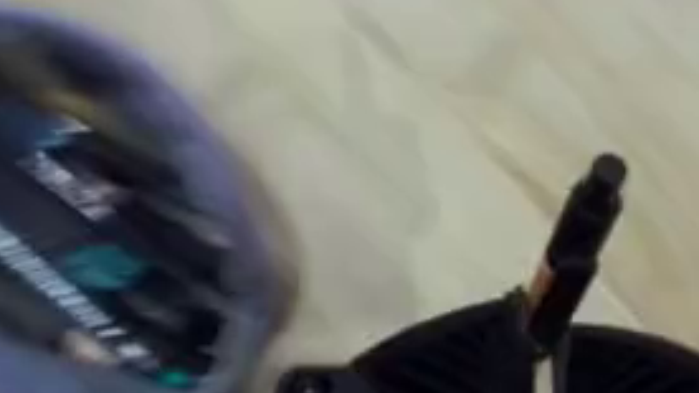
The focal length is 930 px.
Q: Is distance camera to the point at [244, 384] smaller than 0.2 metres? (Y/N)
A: N
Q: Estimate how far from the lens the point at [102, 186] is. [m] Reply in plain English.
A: About 0.338 metres.
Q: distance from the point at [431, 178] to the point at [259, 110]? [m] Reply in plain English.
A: It's about 0.072 metres.
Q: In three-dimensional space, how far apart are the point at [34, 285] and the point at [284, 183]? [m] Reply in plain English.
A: Around 0.094 metres.
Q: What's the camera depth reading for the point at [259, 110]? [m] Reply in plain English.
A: The camera is 0.377 metres from the point at [259, 110].
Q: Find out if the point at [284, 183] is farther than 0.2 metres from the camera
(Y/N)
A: Y
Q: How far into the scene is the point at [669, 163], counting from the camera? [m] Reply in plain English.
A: I'd say 0.382 metres.
